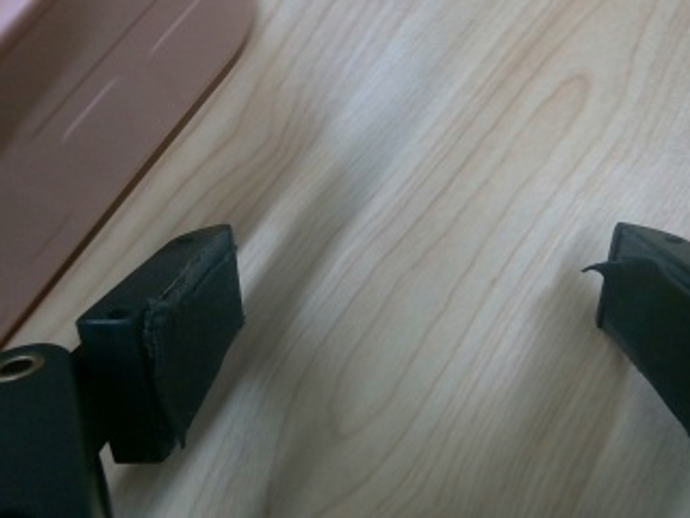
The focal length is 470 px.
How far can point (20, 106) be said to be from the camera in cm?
8.3

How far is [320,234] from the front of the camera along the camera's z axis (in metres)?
0.11

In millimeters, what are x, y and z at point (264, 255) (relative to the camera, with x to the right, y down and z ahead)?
(-19, -1, 111)

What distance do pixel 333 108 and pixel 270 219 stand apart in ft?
0.11

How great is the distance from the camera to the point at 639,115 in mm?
108

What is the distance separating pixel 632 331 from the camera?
0.08 meters

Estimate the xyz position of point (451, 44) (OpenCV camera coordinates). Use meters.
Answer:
(0.028, -0.056, 0.120)

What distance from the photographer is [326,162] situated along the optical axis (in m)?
0.12

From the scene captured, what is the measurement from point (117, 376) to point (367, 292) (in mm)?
54

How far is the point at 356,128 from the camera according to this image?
0.385ft

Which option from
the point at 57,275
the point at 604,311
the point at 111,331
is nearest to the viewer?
the point at 111,331

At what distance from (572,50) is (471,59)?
0.03 metres

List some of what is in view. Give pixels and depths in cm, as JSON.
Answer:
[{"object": "basin", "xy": [59, 119], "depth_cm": 9.1}]

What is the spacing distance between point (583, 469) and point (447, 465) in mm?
27

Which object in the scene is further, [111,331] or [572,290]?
[572,290]

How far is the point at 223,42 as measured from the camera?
0.12 m

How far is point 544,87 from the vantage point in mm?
114
